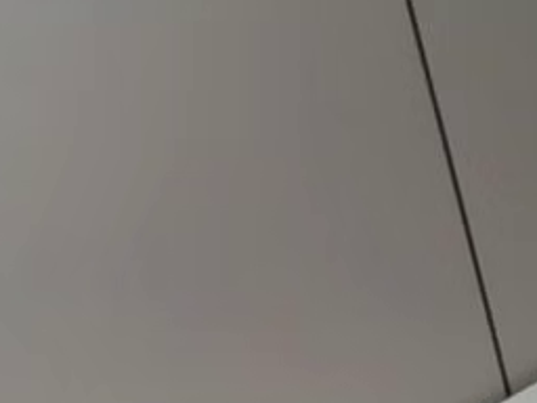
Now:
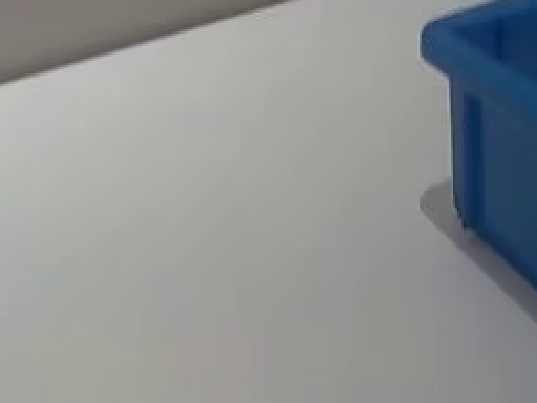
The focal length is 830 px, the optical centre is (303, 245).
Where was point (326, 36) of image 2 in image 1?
out of view
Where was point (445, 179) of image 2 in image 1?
out of view
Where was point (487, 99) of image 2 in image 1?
out of view
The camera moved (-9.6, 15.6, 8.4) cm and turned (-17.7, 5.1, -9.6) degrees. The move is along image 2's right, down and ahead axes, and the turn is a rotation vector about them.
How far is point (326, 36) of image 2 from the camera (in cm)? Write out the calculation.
Same point in image 1: out of view, so can't triangulate
Estimated depth ≈ 42.7 cm
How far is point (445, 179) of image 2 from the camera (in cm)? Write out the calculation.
Same point in image 1: out of view, so can't triangulate
Estimated depth ≈ 32.3 cm
